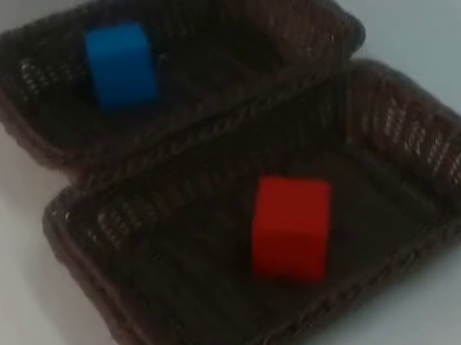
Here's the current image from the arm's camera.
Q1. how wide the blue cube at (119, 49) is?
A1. To fit around the blue cube at (119, 49), the fingers should spread 5.0 cm.

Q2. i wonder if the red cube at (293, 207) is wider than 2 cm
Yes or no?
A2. yes

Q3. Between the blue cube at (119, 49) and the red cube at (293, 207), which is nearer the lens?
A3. Of the blue cube at (119, 49) and the red cube at (293, 207), the one nearer the lens is the red cube.

